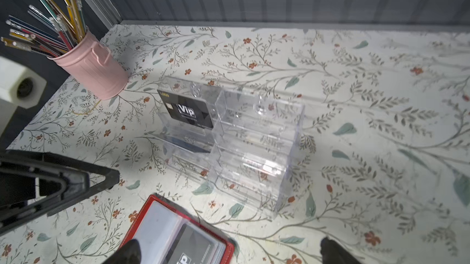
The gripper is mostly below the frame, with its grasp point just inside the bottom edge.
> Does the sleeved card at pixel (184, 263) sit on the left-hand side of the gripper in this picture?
yes
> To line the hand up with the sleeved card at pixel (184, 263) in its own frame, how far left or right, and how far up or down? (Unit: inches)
To line the gripper up with the sleeved card at pixel (184, 263) in its own frame, it should move 2.5 inches left and 5.4 inches down.
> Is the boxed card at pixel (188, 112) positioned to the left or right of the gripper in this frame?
The lateral correction needed for the boxed card at pixel (188, 112) is to the left.
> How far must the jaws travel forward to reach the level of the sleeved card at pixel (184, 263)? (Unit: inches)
The approach depth from the fingertips to the sleeved card at pixel (184, 263) is about 3.3 inches.
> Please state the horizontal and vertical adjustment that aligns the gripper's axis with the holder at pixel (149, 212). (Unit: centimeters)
To center the holder at pixel (149, 212) on the tool axis, the gripper moves 12.9 centimeters left and 12.0 centimeters down.
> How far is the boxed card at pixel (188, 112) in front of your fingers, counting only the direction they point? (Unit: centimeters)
Moving straight along its axis, the tool tip reaches the level of the boxed card at pixel (188, 112) after 18.8 centimeters.
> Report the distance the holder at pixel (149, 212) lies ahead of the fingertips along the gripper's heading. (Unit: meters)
For the fingertips to be even with the holder at pixel (149, 212), the arm must advance 0.145 meters.
